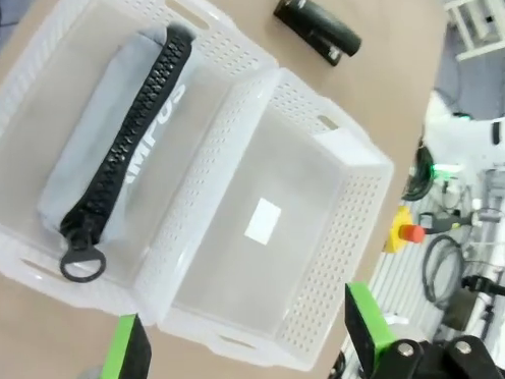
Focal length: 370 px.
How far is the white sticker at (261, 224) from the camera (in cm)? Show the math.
True size ≈ 4.9 cm
Endpoints: (255, 239), (271, 203)
Size in pixels = √((271 − 255)² + (239 − 203)²) = 39 px
Distance = focal length × true size / size in pixels = 370 × 4.9 / 39 = 46.5 cm
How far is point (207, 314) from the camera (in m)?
0.421
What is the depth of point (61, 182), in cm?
33.0
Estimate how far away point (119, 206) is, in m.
0.287
